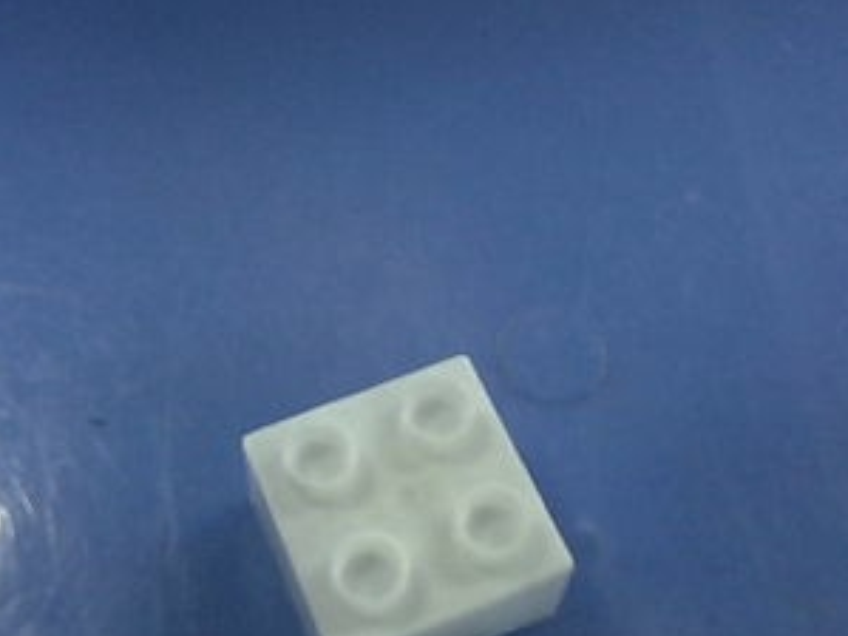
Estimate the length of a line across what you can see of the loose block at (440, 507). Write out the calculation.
Physical size ≈ 3.2 cm
Edges: (288, 570), (527, 472)
Size in pixels = √((527 - 288)² + (570 - 472)²) = 258 px
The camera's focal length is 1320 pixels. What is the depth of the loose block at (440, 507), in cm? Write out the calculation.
Distance = focal length · physical size / size in pixels = 1320 · 3.2 / 258 = 16.4 cm
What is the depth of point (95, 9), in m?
0.23
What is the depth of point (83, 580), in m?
0.18
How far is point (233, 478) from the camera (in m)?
0.19
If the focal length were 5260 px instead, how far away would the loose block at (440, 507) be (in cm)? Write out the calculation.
Distance = focal length · physical size / size in pixels = 5260 · 3.2 / 258 = 65.2 cm
